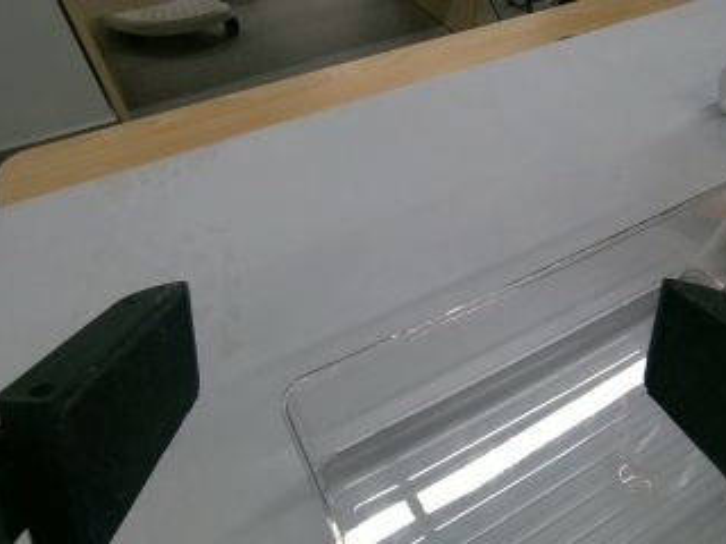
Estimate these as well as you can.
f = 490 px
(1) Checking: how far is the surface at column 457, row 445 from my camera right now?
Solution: Approximately 23.1 cm.
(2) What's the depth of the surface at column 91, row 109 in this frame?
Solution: About 128.7 cm.
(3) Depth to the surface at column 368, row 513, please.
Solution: Somewhere near 21.4 cm.
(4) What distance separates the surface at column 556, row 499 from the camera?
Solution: 21.4 cm.
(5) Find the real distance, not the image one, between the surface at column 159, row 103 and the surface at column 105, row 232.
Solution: roughly 135.1 cm
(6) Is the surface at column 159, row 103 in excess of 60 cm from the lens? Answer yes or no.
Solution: Yes.
